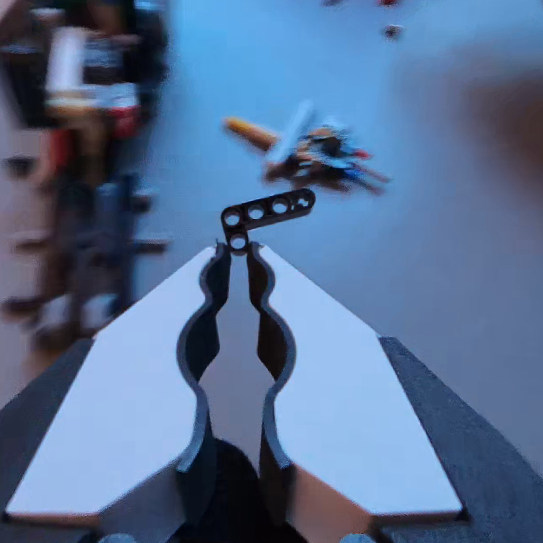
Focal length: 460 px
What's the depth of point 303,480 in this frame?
0.067 m

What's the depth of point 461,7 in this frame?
0.338 m

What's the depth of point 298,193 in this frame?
0.150 m

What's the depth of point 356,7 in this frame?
0.317 m

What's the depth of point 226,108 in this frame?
0.264 m

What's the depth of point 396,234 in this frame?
0.253 m

